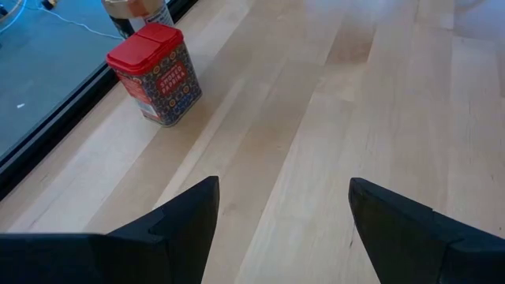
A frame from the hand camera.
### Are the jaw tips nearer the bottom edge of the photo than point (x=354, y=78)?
Yes.

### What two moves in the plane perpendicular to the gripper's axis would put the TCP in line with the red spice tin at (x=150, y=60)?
Move 10.2cm left and 4.9cm up.

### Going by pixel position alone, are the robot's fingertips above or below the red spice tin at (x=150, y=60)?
In the 2D image, the robot's fingertips are below the red spice tin at (x=150, y=60).

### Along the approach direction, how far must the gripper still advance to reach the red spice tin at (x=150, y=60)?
The red spice tin at (x=150, y=60): 13.8cm.

